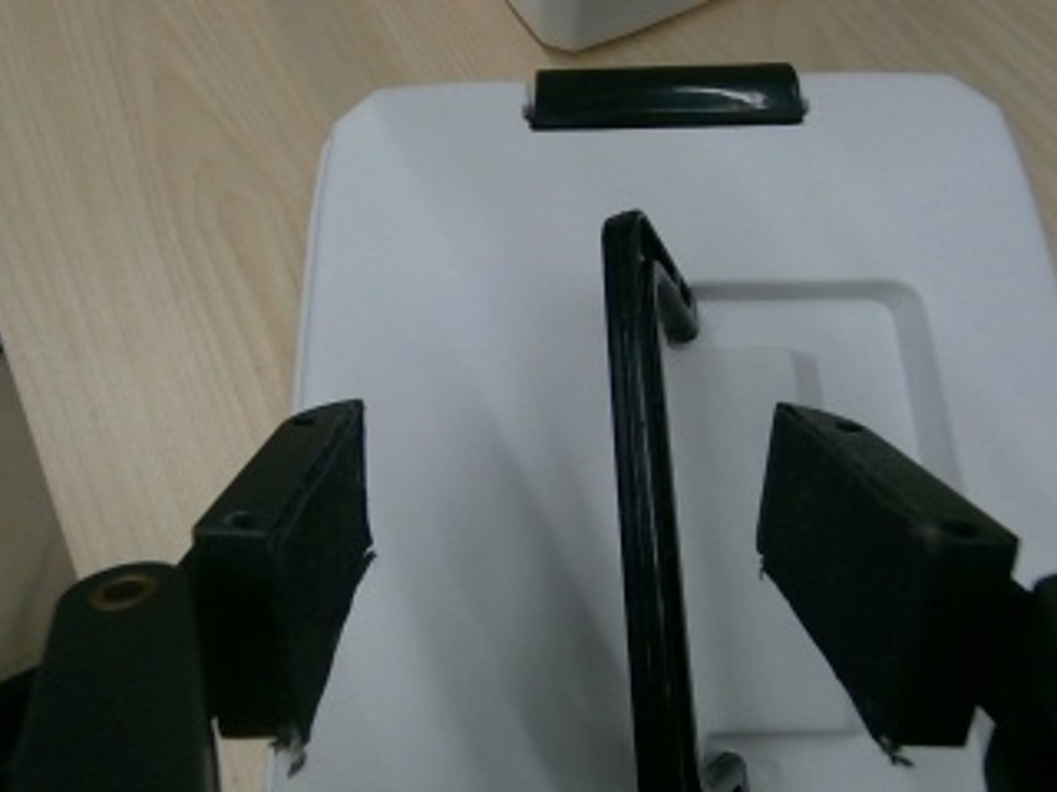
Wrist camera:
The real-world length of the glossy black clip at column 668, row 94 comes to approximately 2.7 inches.
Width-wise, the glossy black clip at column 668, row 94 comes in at 0.6 inches.
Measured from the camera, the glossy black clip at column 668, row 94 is 7.2 inches away.
